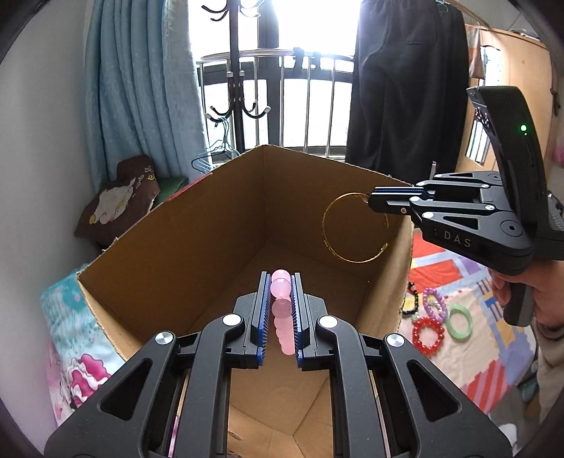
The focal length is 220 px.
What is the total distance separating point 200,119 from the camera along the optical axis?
0.785 metres

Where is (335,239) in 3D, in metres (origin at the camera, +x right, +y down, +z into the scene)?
(0.095, 0.016, 0.356)

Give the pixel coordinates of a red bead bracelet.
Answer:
(428,333)

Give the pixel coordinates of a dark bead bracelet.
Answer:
(411, 299)

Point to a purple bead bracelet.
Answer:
(434,302)

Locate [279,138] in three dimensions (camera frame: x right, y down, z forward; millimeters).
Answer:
(7, -481, 1068)

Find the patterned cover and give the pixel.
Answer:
(469, 356)

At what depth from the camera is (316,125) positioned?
3.396 ft

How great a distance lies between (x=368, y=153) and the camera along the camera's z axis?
3.035 ft

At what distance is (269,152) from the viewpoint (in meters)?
0.321

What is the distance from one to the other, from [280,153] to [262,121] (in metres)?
0.828

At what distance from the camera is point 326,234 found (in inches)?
14.13

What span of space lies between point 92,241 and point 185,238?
73.4 centimetres

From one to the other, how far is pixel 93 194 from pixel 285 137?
1.047 meters

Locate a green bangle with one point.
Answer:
[460, 322]

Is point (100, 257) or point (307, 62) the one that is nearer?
point (100, 257)

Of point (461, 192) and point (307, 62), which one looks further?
point (307, 62)

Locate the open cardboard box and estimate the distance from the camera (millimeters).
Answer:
[219, 225], 293 millimeters

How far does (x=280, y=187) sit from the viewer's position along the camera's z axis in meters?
0.353

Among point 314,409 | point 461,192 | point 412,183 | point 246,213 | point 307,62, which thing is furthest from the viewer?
point 307,62

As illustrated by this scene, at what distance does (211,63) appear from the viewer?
0.768 metres

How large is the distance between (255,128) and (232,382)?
1.050 meters

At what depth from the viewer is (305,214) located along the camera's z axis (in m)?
0.358
